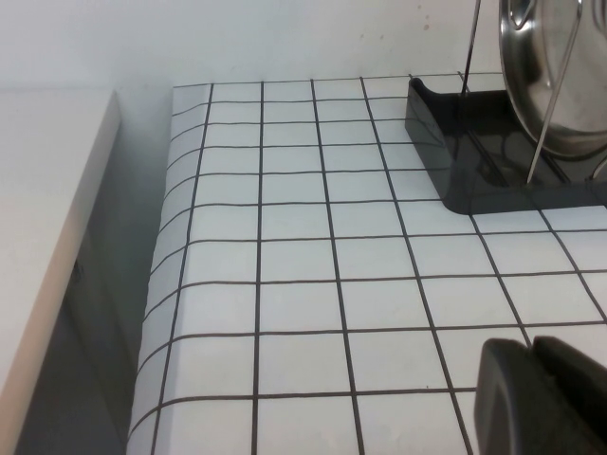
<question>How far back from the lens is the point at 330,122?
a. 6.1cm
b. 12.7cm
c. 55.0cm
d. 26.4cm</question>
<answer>c</answer>
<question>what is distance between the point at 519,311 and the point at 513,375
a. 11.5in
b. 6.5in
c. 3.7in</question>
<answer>a</answer>
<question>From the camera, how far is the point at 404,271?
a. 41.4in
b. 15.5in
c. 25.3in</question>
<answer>b</answer>
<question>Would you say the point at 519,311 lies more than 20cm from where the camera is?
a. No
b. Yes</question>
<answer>b</answer>
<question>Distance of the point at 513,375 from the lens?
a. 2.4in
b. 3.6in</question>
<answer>b</answer>
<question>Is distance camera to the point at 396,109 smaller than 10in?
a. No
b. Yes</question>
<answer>a</answer>
